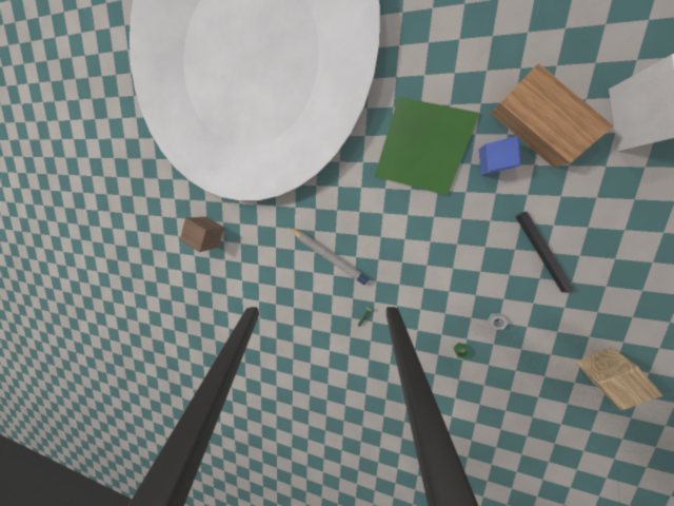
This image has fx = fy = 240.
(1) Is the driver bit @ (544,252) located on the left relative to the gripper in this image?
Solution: no
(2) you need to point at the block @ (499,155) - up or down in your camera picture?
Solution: up
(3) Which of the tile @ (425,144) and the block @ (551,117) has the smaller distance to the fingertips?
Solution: the tile
